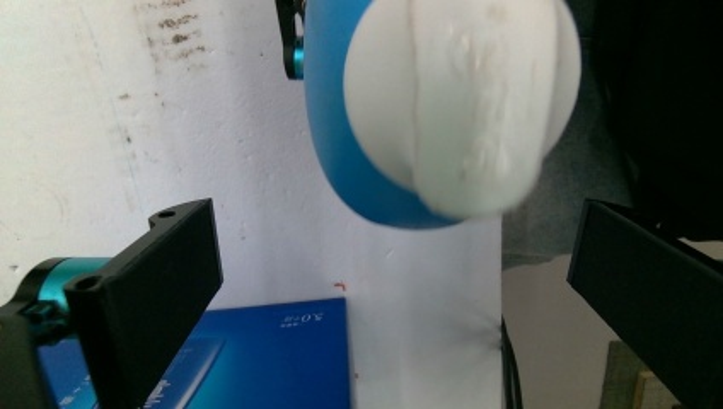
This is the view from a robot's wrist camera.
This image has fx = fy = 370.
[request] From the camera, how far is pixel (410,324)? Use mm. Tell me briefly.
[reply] The estimated depth of pixel (410,324) from the camera is 339 mm.
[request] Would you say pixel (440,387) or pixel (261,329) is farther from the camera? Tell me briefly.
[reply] Checking pixel (440,387) against pixel (261,329), the farther from the camera turns out to be pixel (440,387).
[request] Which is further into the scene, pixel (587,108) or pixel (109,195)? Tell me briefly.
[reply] Between pixel (109,195) and pixel (587,108), the one that lies farther from the camera is pixel (587,108).
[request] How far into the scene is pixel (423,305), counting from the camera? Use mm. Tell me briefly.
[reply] Pixel (423,305) appears at a camera distance of 336 mm.
